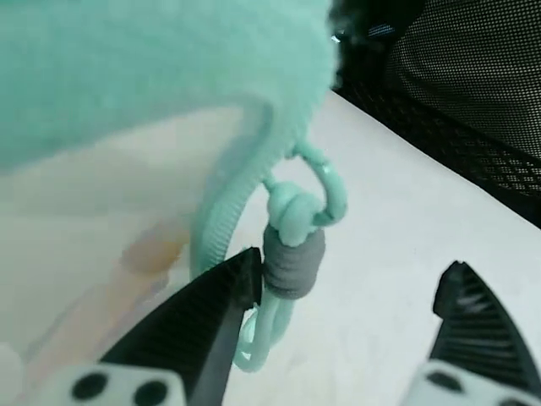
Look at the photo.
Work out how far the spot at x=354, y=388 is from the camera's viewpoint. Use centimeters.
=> approx. 22.4 cm
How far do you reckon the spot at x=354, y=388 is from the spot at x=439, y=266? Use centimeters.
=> approx. 11.7 cm
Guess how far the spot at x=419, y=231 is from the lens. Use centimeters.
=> approx. 30.5 cm
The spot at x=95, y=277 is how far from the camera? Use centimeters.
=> approx. 22.9 cm
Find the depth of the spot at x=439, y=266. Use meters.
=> approx. 0.289 m
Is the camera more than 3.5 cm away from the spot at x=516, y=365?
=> yep
